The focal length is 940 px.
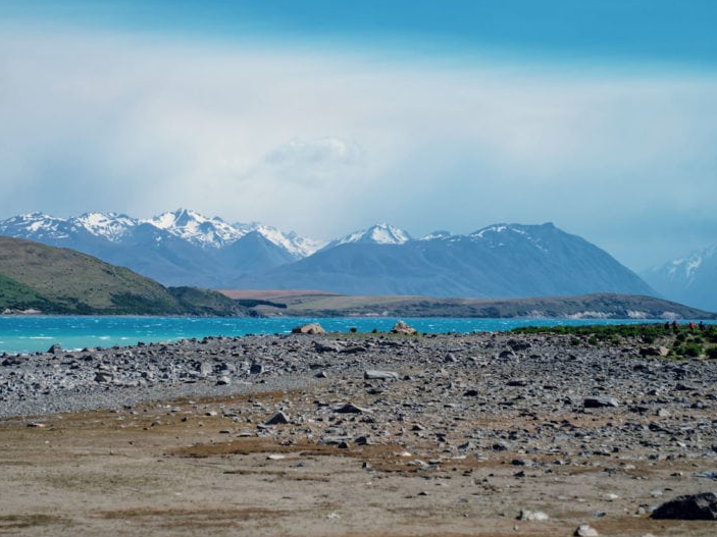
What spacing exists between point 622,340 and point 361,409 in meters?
34.4

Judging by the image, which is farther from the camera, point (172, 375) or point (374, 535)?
point (172, 375)

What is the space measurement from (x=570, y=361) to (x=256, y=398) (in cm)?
1890

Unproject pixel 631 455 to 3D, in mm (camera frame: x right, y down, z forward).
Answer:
(6041, 4166, 21204)

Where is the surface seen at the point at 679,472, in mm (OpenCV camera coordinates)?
(6424, 4095, 19240)

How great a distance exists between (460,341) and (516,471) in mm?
47956

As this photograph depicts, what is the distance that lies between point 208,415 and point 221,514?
14.2 m

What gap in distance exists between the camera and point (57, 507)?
53.7 feet

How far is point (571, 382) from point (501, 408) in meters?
8.41

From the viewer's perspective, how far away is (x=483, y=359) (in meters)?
50.2

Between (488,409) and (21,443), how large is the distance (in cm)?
1409

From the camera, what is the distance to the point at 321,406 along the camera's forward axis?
31.4 metres

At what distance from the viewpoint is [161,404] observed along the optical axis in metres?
34.0

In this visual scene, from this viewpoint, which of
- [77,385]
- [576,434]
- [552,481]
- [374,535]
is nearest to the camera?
[374,535]

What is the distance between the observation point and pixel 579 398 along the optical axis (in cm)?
3156

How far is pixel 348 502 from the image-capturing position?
1684 centimetres

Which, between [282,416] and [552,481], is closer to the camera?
[552,481]

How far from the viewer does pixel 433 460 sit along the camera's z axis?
20.9m

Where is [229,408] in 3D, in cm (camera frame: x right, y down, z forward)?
(-441, 480, 3192)

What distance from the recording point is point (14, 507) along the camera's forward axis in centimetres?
1633

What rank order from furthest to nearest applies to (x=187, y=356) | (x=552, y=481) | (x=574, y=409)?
(x=187, y=356), (x=574, y=409), (x=552, y=481)

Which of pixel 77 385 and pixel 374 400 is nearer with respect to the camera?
pixel 374 400

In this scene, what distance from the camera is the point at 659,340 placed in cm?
5884
